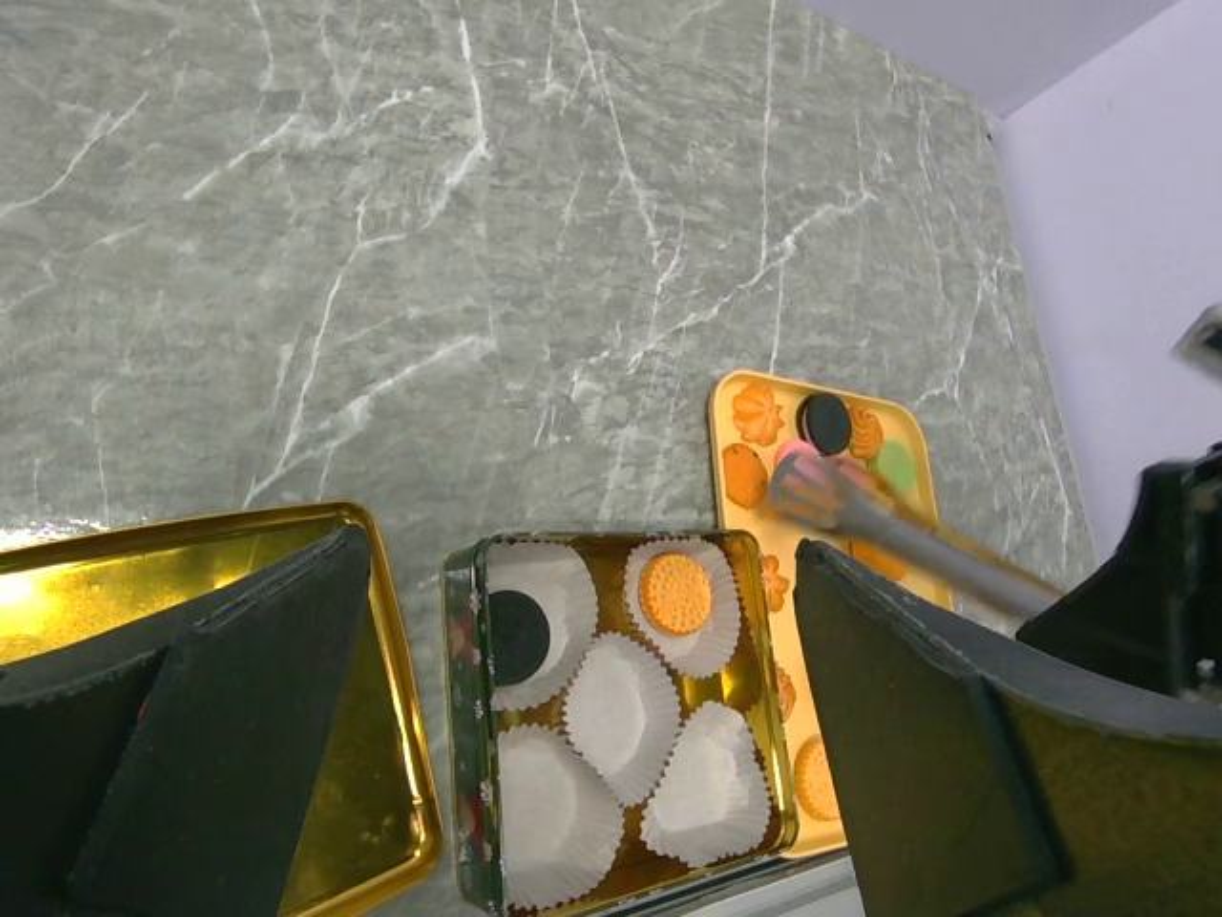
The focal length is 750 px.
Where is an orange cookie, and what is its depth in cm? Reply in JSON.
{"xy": [676, 591], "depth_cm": 43.2}
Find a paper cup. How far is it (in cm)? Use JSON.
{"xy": [621, 702], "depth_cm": 39.3}
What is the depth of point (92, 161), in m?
0.343
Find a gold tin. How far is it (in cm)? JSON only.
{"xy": [371, 835], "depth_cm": 33.1}
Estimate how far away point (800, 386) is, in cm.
54.3
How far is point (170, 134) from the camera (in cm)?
36.5
